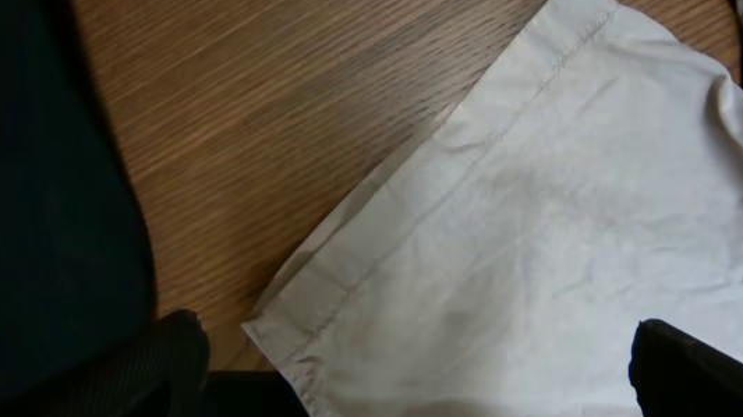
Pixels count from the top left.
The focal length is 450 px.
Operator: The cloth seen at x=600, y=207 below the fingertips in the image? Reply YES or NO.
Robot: NO.
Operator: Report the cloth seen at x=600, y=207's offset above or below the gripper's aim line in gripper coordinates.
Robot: Down: 4.9 centimeters.
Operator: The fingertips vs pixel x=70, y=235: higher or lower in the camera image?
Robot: Lower.
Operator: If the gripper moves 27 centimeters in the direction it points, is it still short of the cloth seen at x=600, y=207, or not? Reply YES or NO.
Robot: NO.
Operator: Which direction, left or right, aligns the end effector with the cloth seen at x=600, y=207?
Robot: Right.
